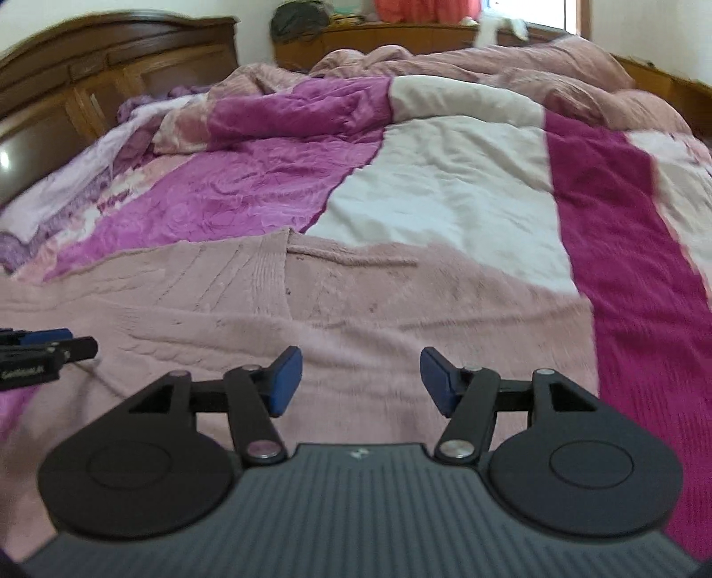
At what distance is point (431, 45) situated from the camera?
1.697m

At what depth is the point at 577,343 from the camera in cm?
19.6

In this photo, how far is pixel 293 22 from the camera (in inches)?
71.17

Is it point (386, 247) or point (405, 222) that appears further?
point (405, 222)

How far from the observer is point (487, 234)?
1.009 ft

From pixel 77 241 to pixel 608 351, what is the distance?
2.347 ft

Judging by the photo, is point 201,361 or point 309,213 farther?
point 309,213

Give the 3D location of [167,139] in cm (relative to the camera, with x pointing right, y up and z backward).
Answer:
(-47.8, 33.5, -66.4)

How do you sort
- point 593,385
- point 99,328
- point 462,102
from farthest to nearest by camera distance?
point 462,102 → point 99,328 → point 593,385

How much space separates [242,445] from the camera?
0.187 ft

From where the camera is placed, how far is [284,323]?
231 mm

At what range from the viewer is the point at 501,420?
15.8 cm

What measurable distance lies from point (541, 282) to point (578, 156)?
26.0 centimetres

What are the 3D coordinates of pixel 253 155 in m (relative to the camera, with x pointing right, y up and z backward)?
(-0.200, 0.223, -0.564)

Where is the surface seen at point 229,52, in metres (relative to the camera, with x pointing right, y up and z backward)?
(-0.761, 1.288, -1.482)

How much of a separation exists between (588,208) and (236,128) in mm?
632

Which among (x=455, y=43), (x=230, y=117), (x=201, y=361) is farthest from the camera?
(x=455, y=43)

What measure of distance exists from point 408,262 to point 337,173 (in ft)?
0.761

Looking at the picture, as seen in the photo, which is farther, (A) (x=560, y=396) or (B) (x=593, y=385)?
(B) (x=593, y=385)

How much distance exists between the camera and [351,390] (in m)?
0.201

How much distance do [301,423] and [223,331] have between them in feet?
0.311

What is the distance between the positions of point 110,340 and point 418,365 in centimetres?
27.0

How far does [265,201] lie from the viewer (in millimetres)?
429
